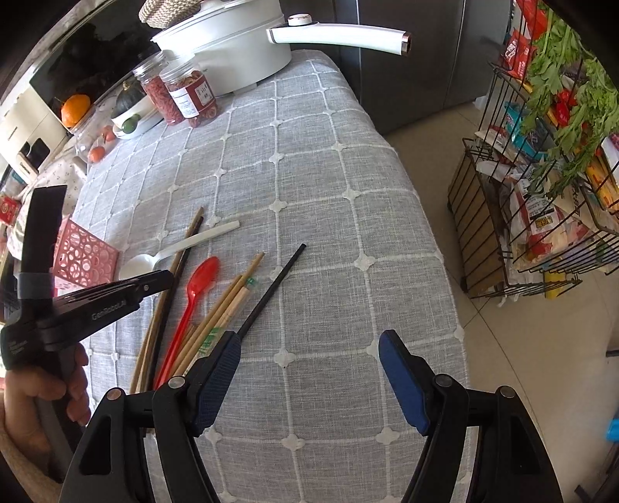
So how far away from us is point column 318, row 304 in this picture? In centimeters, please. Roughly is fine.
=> 19cm.
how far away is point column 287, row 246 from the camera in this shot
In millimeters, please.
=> 207mm.
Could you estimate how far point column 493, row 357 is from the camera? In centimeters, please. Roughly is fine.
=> 41cm.
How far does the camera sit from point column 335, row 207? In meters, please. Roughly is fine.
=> 0.21m.
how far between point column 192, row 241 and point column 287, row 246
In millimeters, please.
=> 100mm.
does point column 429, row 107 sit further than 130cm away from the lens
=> No.
